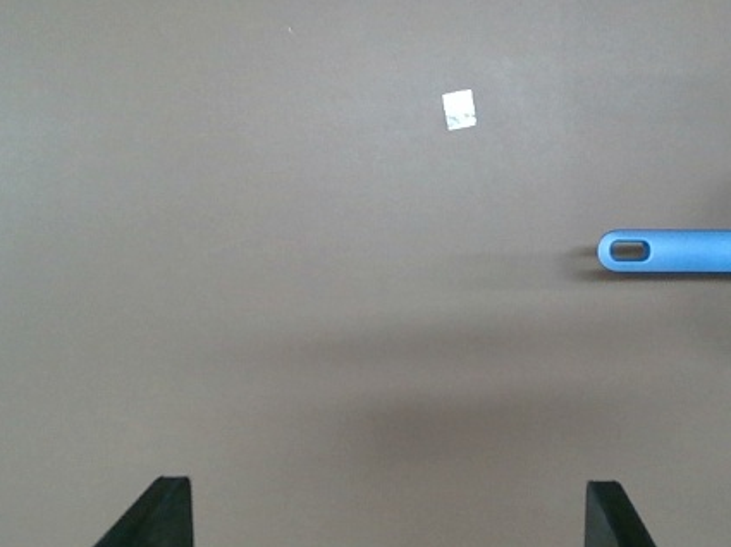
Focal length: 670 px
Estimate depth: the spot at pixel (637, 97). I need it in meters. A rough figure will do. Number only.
0.53
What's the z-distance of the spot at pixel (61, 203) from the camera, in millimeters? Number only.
618
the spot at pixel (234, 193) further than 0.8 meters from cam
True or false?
false
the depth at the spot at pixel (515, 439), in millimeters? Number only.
575
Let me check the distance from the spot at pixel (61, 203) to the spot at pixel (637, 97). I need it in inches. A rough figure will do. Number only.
20
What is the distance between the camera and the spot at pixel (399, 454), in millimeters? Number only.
593
